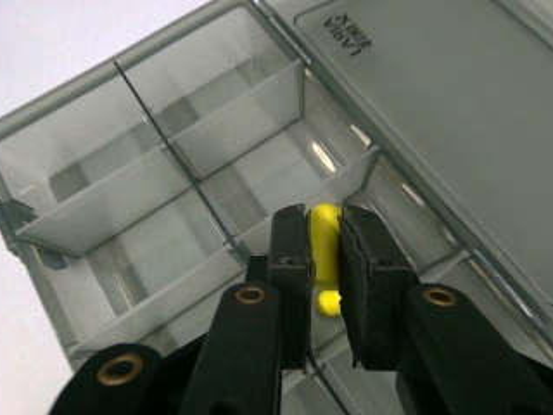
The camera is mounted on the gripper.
Input: Let me know whether the point at x=406, y=23 is farther from the camera than 100 millimeters.
Output: yes
Input: Where along the depth axis is the point at x=158, y=159, counting from the camera? Use a full sentence.
Output: From where the picture was taken, the point at x=158, y=159 is about 149 millimeters away.
Input: Give me the range from the camera to the point at x=144, y=75. Use a full sentence.
Output: Seen from the camera, the point at x=144, y=75 lies at a depth of 171 millimeters.
Input: which one closer to camera, the point at x=132, y=35 or the point at x=197, y=203? Use a full sentence.
Output: Depth-wise, of the point at x=132, y=35 and the point at x=197, y=203, the nearer is the point at x=197, y=203.
Input: I need to know if the point at x=505, y=156 is closer than 89 millimeters to the camera.
Output: no
Input: How much distance lies between the point at x=144, y=75 and the point at x=197, y=203, point to point? Use a full sentence.
Output: The point at x=197, y=203 lies at a distance from the point at x=144, y=75 of about 63 millimeters.
Input: What depth would a depth sensor at the camera report for the point at x=353, y=140? Use a full sentence.
Output: Relative to the camera, the point at x=353, y=140 sits at a depth of 181 millimeters.
